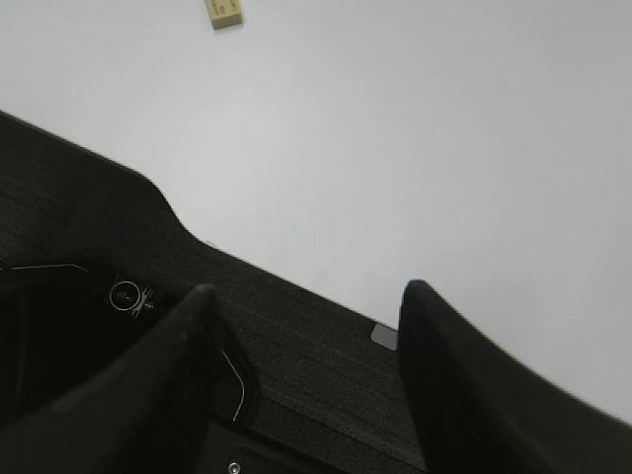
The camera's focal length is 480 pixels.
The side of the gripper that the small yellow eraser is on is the left.
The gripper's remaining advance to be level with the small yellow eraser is 25.9 centimetres.
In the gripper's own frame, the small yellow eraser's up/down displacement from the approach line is 6.0 centimetres up.
